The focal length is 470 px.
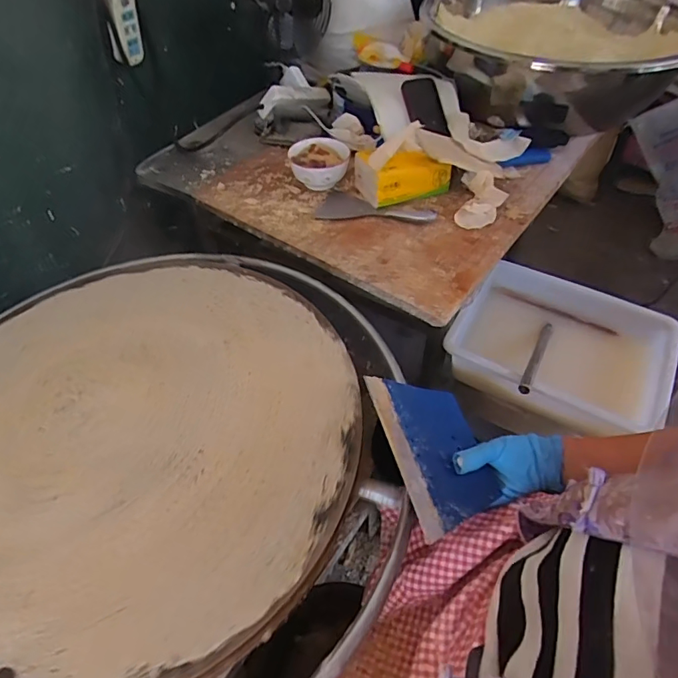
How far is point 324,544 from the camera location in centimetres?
48.2

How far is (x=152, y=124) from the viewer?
112.8 cm

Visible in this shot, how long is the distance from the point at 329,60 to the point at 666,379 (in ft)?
3.653

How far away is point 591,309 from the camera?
0.891 meters

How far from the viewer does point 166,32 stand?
1.098 metres

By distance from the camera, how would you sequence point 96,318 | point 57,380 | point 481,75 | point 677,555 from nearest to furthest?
point 677,555
point 57,380
point 96,318
point 481,75

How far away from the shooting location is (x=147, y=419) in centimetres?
58.8

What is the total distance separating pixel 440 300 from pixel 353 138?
0.490m

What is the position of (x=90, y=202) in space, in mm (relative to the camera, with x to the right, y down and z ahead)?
(-560, -308, 1065)

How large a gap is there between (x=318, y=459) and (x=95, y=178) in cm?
87.9

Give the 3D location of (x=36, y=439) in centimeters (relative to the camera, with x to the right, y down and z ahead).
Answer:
(-36.8, 12.3, 57.5)

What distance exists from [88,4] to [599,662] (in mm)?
1195

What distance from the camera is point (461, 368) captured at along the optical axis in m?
0.861

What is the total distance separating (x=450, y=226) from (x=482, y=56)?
1.151 feet

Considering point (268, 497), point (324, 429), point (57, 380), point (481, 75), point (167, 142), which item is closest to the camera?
point (268, 497)

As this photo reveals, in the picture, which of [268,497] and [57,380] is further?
[57,380]

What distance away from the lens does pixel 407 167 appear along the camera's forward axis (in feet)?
2.766

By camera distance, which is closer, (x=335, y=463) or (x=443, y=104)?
(x=335, y=463)

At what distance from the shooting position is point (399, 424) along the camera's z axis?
552mm

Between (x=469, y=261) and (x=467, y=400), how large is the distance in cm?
30.5

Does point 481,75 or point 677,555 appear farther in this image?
point 481,75

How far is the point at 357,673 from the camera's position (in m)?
0.570

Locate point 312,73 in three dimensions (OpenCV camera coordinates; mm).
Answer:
(-75, -752, 1341)
